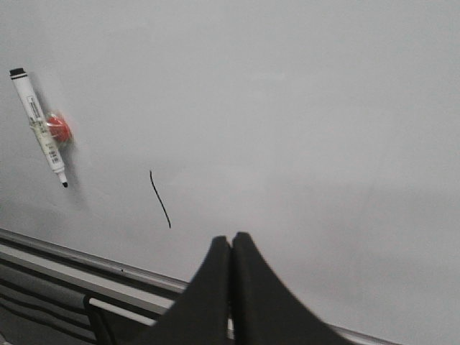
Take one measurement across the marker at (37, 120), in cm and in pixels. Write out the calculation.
Actual size ≈ 13.1 cm
Edge pixels: (16, 69), (64, 186)
Size in the image = √((64 − 16)² + (186 − 69)²) = 126 px
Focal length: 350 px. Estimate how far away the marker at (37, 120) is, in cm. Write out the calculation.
Depth = focal length × actual size / size in the image = 350 × 13.1 / 126 = 36.4 cm
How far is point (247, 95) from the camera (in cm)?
27.7
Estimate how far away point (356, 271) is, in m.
0.310
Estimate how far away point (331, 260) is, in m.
0.316
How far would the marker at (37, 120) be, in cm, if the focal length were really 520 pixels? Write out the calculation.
Depth = focal length × actual size / size in the image = 520 × 13.1 / 126 = 54.1 cm
